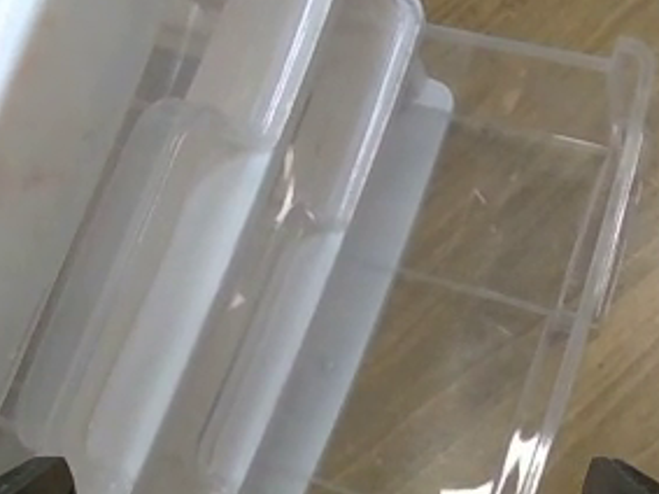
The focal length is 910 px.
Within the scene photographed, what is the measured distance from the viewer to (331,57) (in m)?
0.275

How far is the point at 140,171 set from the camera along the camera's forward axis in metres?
0.185

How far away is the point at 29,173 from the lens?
137 millimetres

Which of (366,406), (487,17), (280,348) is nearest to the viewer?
(280,348)

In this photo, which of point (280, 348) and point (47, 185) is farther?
point (280, 348)

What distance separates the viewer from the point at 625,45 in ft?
1.125

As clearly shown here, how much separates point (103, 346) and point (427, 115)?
19.8cm

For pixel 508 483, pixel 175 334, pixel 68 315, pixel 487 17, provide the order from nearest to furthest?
pixel 68 315 → pixel 175 334 → pixel 508 483 → pixel 487 17

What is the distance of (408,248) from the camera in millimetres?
344

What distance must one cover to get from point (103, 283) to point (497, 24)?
0.750 ft

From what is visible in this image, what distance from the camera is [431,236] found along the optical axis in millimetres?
343

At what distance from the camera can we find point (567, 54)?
13.72 inches

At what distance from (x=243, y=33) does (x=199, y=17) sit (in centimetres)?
1.1

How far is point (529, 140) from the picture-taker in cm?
34.3

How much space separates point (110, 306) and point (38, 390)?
0.072 feet

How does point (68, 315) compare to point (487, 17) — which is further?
point (487, 17)

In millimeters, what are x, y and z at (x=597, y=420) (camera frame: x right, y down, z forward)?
(93, 60, 310)

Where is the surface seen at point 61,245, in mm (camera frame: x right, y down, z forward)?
(-43, 0, 150)

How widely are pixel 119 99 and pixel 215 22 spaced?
6.9cm

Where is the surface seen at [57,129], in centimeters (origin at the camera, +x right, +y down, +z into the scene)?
(-4.1, -1.7, 14.1)

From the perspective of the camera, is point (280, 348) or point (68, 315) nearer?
point (68, 315)

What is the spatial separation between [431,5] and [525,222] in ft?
0.315

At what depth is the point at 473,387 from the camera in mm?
324
